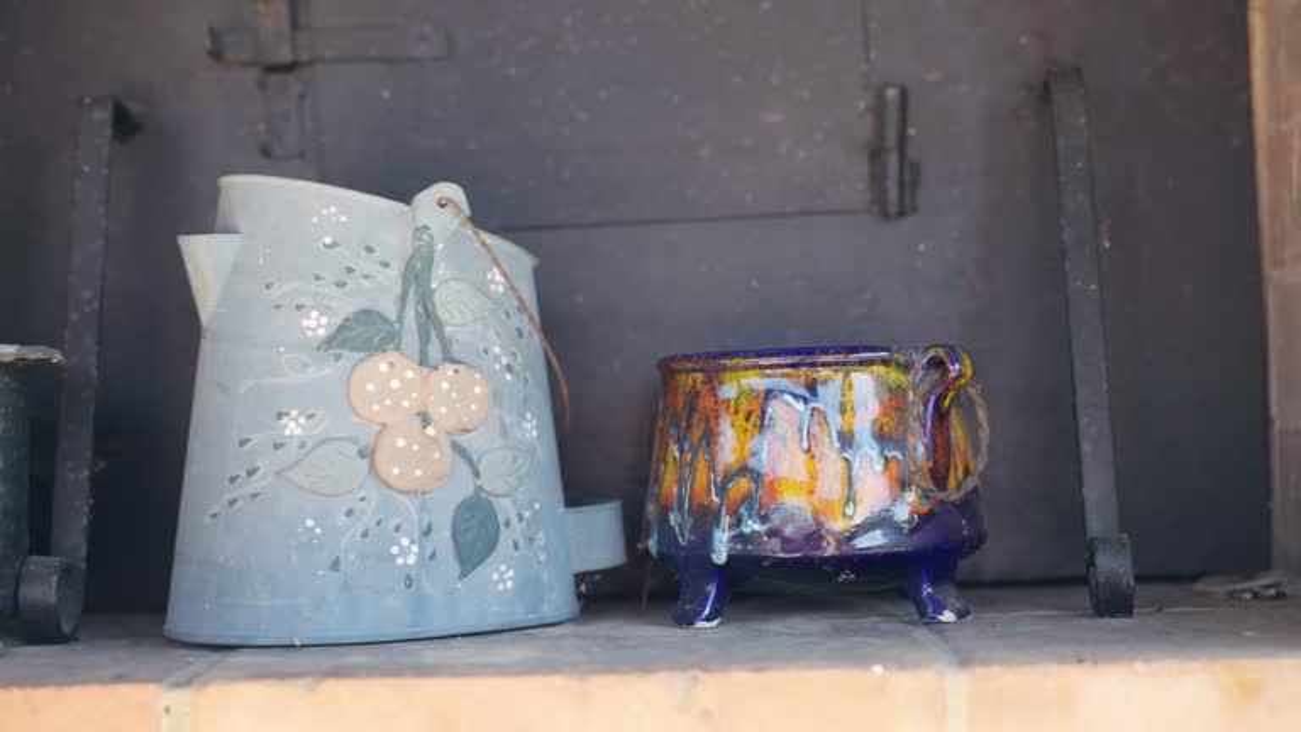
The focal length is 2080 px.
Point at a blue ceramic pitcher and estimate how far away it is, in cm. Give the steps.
Location: (370, 427)
Endpoints: (312, 183), (417, 634)
Apparent size = √((417 - 312)² + (634 - 183)²) = 463 px
True size ≈ 24.8 cm
Depth = focal length × true size / apparent size = 2080 × 24.8 / 463 = 111.4 cm
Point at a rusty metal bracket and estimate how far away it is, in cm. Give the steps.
Location: (1086, 348)
Endpoints: (1066, 68), (1112, 612)
Apparent size = √((1112 - 1066)² + (612 - 68)²) = 546 px
True size ≈ 30.9 cm
Depth = focal length × true size / apparent size = 2080 × 30.9 / 546 = 117.7 cm
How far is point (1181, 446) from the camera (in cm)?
129.4
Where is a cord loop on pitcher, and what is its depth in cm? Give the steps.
Location: (522, 307)
Endpoints: (446, 197), (568, 438)
Apparent size = √((568 - 446)² + (438 - 197)²) = 270 px
True size ≈ 15.2 cm
Depth = focal length × true size / apparent size = 2080 × 15.2 / 270 = 117.1 cm
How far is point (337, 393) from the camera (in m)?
1.101
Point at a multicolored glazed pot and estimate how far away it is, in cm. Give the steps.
Location: (819, 471)
Endpoints: (653, 482), (985, 461)
Apparent size = √((985 - 653)² + (482 - 461)²) = 333 px
True size ≈ 17.9 cm
Depth = focal length × true size / apparent size = 2080 × 17.9 / 333 = 111.8 cm
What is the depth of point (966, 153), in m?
1.299
